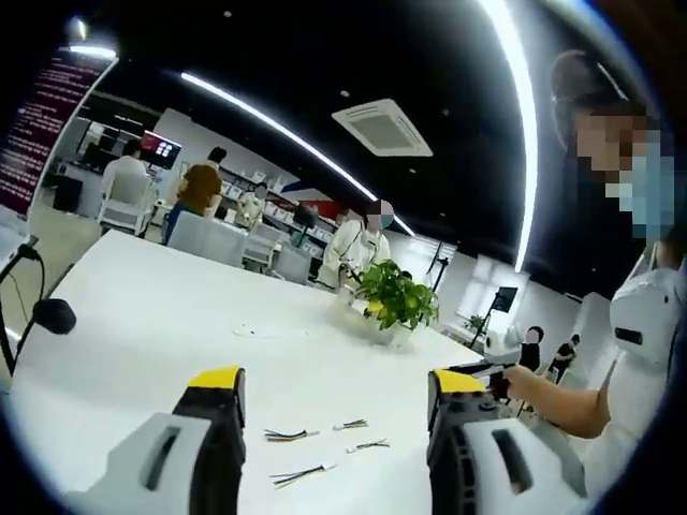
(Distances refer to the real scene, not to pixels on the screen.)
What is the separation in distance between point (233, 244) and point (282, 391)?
1091 millimetres

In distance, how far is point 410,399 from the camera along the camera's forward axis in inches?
19.51

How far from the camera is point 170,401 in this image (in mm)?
193

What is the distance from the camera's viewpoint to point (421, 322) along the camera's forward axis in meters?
0.859

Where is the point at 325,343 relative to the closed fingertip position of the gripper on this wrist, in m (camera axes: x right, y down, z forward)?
(-0.043, 0.184, 0.535)

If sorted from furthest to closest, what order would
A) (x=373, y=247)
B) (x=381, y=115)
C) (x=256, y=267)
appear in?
(x=256, y=267), (x=381, y=115), (x=373, y=247)

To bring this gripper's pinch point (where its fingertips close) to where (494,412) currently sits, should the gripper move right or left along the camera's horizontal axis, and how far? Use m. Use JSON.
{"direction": "right", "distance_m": 0.061}

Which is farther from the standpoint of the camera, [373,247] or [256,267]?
[256,267]

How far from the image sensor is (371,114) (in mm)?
2128

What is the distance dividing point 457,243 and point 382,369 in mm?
5405

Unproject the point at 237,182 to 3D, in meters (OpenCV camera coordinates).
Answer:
(-2.477, -2.009, 4.799)

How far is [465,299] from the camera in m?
4.749

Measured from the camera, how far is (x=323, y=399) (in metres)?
0.379

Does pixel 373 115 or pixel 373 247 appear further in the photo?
pixel 373 115

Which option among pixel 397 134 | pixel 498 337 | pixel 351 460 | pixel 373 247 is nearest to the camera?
pixel 351 460

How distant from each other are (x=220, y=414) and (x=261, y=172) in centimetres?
598.4

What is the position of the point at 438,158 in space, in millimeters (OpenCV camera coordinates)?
(1318, -1460, 2607)

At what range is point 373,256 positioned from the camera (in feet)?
5.931

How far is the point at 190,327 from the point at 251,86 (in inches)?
135.84

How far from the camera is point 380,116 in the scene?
2.095 metres

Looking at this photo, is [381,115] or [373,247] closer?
[373,247]

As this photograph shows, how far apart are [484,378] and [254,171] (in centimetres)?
587.6

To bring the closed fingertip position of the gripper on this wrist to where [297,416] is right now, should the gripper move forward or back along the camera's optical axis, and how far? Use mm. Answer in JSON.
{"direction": "forward", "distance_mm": 179}

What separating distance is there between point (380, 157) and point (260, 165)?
10.815ft

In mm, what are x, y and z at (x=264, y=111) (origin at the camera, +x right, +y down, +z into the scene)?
(-1250, -2551, 2931)

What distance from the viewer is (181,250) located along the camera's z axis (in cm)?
102.1

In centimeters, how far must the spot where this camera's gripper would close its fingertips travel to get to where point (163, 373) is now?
30.1
